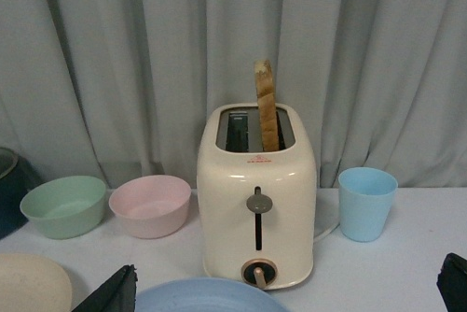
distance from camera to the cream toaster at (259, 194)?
about 0.350 m

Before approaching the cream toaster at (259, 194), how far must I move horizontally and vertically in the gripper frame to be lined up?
right: 0.007 m, then down: 0.114 m

